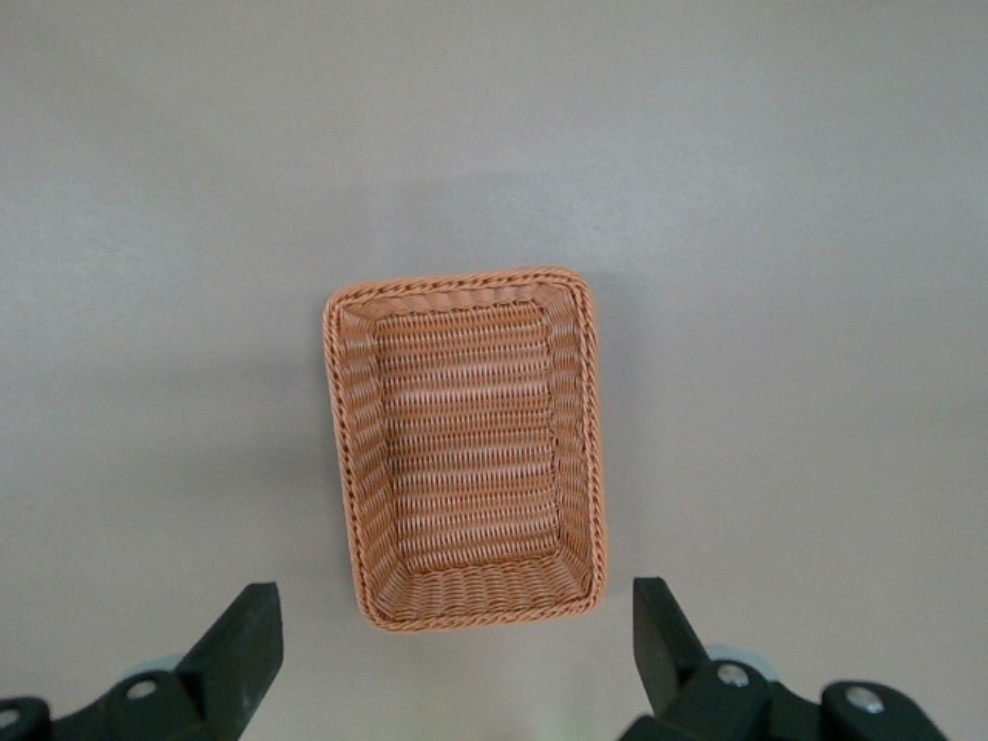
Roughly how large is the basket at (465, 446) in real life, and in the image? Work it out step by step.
Real span ≈ 33.6 cm
Opposite edges: (455, 279), (481, 625)
Span in pixels = √((481 − 455)² + (625 − 279)²) = 347 px
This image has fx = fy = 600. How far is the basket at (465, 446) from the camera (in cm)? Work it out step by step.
Depth = focal length × real span / span in pixels = 600 × 33.6 / 347 = 58.1 cm
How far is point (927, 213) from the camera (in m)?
0.58
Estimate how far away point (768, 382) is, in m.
0.61
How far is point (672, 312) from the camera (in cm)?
59.5
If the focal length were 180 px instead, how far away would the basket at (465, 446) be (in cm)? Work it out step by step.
Depth = focal length × real span / span in pixels = 180 × 33.6 / 347 = 17.4 cm
